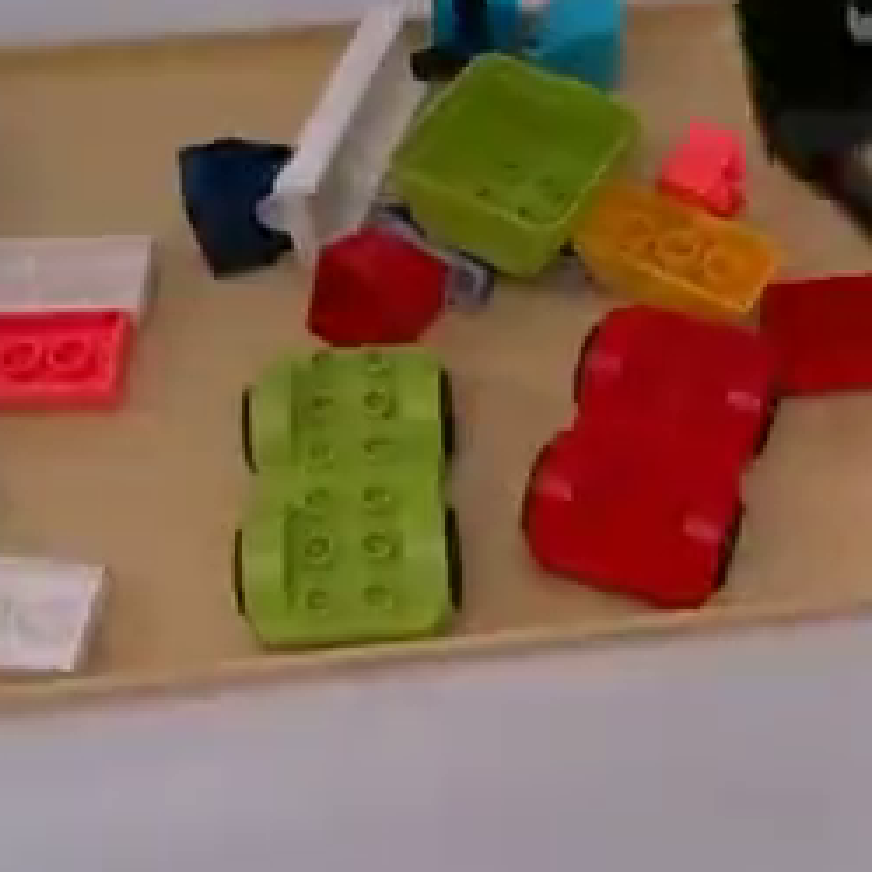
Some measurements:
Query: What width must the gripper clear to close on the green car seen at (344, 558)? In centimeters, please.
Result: Maybe 6.0 centimeters.
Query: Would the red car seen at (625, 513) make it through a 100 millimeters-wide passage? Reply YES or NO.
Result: YES
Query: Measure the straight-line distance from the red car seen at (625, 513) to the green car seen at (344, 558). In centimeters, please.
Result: About 8.0 centimeters, straight-line.
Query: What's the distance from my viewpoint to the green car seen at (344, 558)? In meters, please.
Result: The green car seen at (344, 558) sits about 0.386 meters away.
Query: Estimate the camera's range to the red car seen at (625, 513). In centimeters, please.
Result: The red car seen at (625, 513) sits about 38.9 centimeters away.
